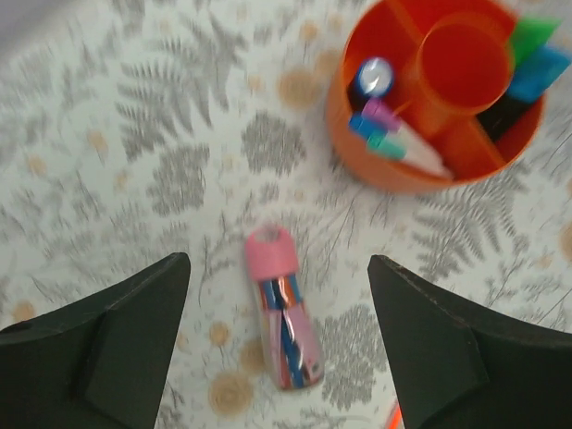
Give the depth of the spot at (39, 180) relative to the camera. Answer: 32.2 cm.
Where along the depth axis is the spot at (192, 321), counting from the camera? Answer: 32.4 cm.
Range to the spot at (139, 325)? Answer: 9.9 cm.
Which one is more distant from the lens: the spot at (527, 336) or the spot at (356, 361)? Answer: The spot at (356, 361).
What's the camera depth reading for the spot at (260, 36)? Answer: 34.5 cm.
Estimate the distance between the camera and the spot at (320, 254). Answer: 33.6 cm.
